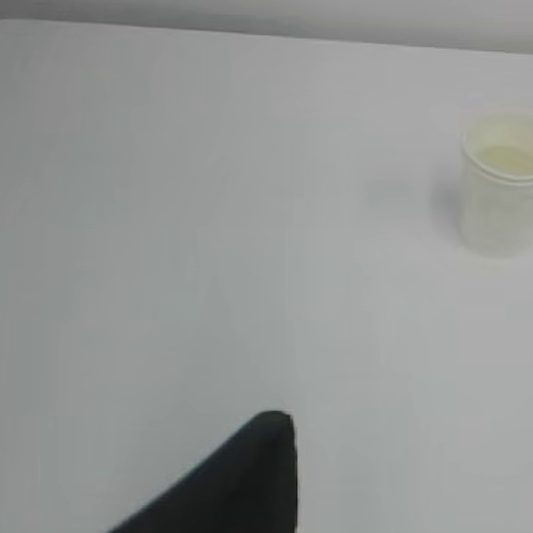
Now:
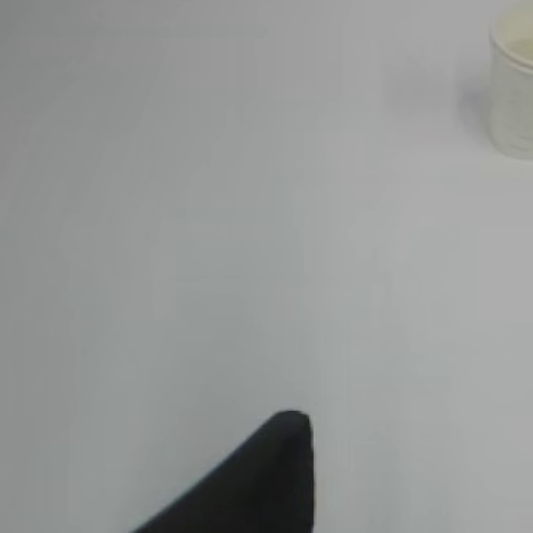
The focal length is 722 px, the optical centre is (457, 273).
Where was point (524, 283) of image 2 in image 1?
[493, 384]
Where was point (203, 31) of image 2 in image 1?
[187, 128]
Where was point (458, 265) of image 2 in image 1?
[428, 366]
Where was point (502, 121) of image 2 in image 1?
[473, 223]
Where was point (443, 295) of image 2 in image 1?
[413, 396]
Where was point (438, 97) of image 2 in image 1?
[412, 196]
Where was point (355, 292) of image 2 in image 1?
[326, 393]
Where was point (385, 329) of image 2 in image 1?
[354, 431]
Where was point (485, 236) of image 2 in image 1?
[455, 336]
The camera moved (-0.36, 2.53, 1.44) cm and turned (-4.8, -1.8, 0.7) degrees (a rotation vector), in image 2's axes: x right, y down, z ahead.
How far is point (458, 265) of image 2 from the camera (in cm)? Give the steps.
Same point in image 1: (428, 366)
Lens distortion: small
Corrected for the turn = (428, 366) rotated by (4.8, 1.8, -0.7) degrees = (452, 305)
Disparity in y = 305 - 265 = 40 px
Pixels from centre = 305 - 273 = 32 px
Depth = (focal length × move down - pixels from centre × move ahead) / disparity = (722 × 2.53 - 32 × 1.44) / 40 = (1826.66 - 46.08) / 40 = 1780.58 / 40 = 44.5 cm
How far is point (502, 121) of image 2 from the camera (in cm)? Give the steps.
Same point in image 1: (473, 223)
Lens distortion: small
Corrected for the turn = (473, 223) rotated by (4.8, 1.8, -0.7) degrees = (495, 161)
Disparity in y = 161 - 121 = 40 px
Pixels from centre = 161 - 273 = -112 px
Depth = (focal length × move down - pixels from centre × move ahead) / disparity = (722 × 2.53 - (-112) × 1.44) / 40 = (1826.66 - (-161.28)) / 40 = 1987.94 / 40 = 49.7 cm
